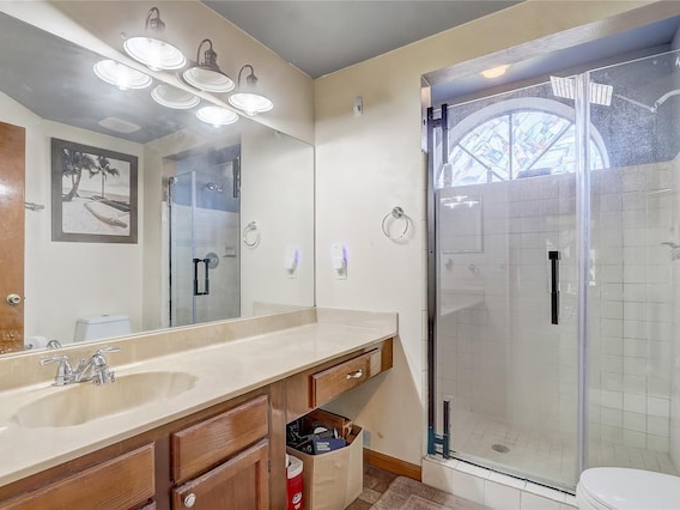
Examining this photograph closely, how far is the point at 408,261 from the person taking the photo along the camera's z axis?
6.64 feet

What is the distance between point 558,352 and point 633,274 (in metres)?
0.60

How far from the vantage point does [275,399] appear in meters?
1.27

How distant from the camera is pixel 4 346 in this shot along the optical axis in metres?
1.14

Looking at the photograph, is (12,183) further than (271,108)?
No

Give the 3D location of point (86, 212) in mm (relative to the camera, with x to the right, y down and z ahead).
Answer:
(-989, -166, 1378)

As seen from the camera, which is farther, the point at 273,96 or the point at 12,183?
the point at 273,96

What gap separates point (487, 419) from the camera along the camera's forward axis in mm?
2338

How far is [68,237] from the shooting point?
1.32 m

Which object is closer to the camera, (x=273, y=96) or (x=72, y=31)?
(x=72, y=31)

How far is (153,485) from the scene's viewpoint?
2.93 ft

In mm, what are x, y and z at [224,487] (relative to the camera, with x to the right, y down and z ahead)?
(-349, 700, 1074)

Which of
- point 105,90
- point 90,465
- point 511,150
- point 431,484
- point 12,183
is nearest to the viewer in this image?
point 90,465

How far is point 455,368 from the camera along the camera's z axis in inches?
88.1

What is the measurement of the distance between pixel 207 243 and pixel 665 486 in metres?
2.03

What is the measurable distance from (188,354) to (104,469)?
2.53ft

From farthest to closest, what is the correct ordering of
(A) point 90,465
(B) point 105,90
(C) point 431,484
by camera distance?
(C) point 431,484, (B) point 105,90, (A) point 90,465

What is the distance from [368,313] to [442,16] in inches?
63.0

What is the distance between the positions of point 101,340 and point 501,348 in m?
2.25

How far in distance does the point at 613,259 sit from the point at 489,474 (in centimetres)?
136

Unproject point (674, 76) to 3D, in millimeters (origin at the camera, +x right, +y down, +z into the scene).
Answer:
(1604, -860, 1775)

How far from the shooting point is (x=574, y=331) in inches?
82.7

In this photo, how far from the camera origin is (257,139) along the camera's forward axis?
6.77 ft
